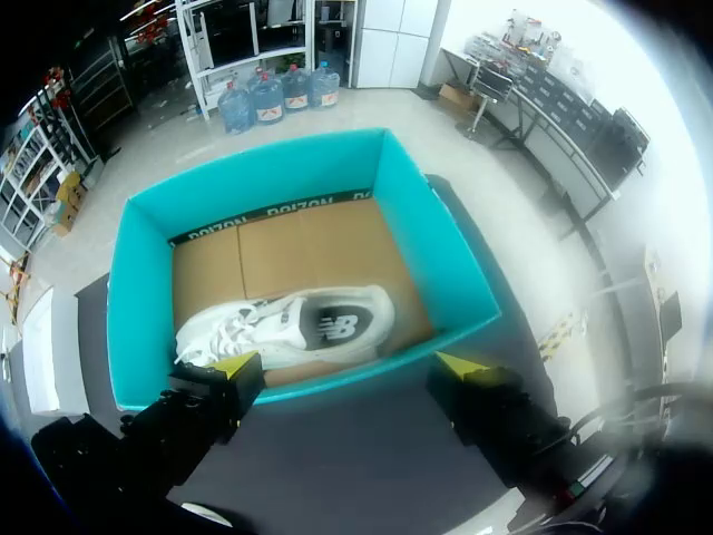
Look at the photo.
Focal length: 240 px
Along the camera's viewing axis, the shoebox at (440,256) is 27.1 cm out.
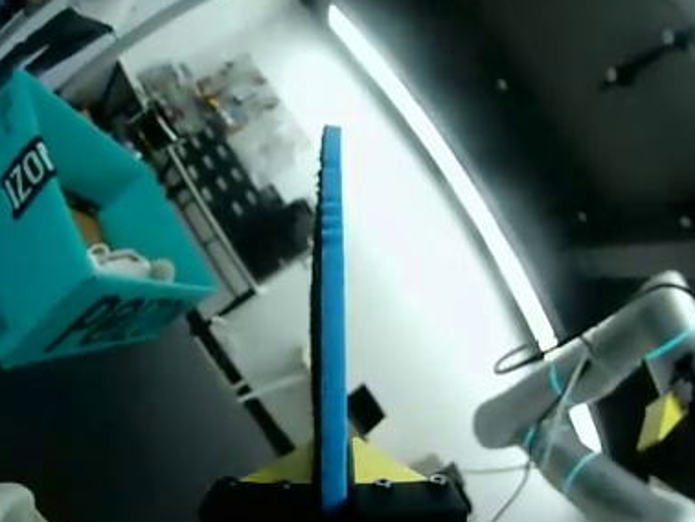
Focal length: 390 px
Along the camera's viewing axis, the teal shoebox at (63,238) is 26.1 cm out.
